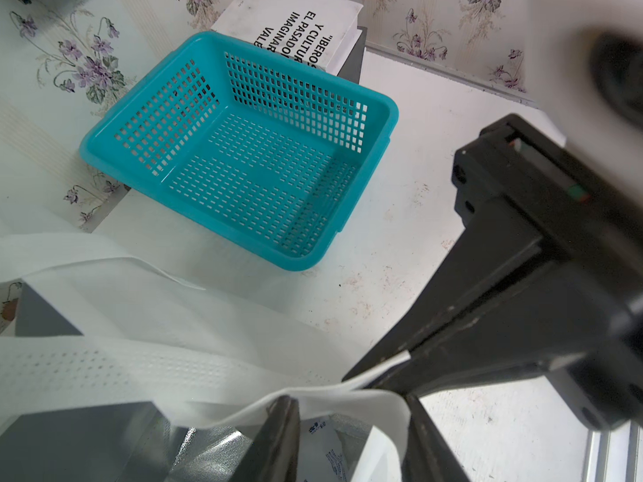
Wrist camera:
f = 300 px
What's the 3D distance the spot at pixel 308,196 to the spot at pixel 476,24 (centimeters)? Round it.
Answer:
That's roughly 46 centimeters.
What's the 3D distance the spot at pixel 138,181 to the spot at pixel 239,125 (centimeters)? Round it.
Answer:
That's roughly 22 centimeters.
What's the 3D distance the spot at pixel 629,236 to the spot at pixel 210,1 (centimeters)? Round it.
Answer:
That's roughly 69 centimeters.
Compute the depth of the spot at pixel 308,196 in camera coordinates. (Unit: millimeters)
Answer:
It's about 466 millimeters away.
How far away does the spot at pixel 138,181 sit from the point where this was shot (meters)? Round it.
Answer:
Roughly 0.37 meters.
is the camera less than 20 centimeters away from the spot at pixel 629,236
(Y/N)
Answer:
Y.
